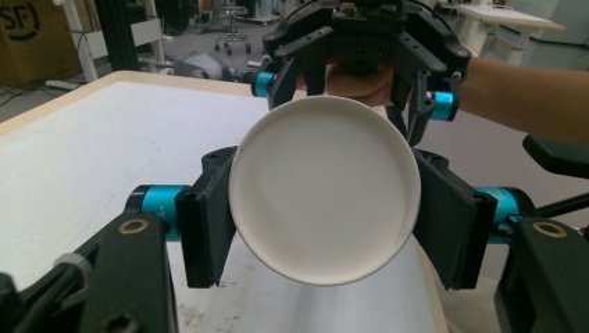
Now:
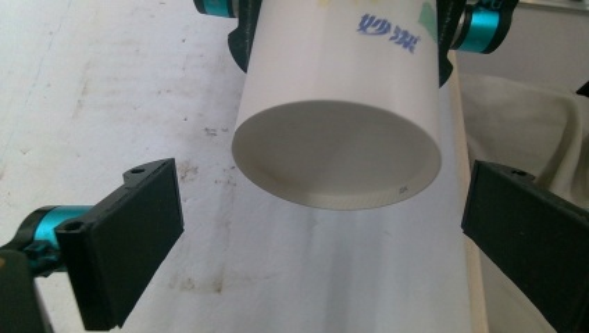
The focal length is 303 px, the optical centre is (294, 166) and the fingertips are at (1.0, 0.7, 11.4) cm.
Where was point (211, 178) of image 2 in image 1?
[214, 325]
